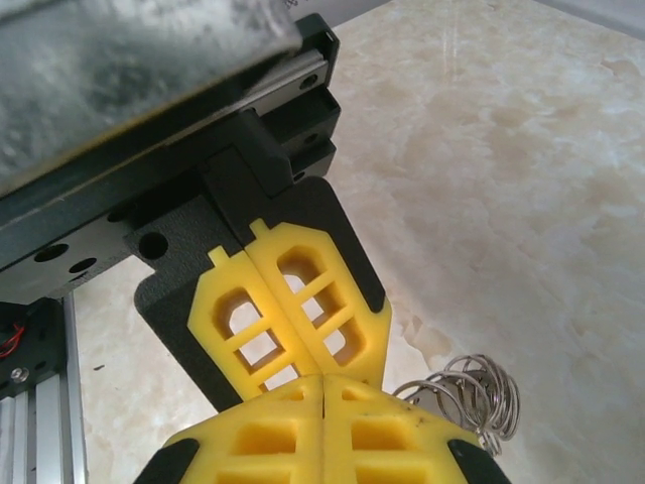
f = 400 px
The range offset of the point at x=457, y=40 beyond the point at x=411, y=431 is 47.7 centimetres.
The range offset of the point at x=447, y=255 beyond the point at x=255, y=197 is 25.7 centimetres.
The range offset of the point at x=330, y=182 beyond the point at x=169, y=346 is 34.7 centimetres.
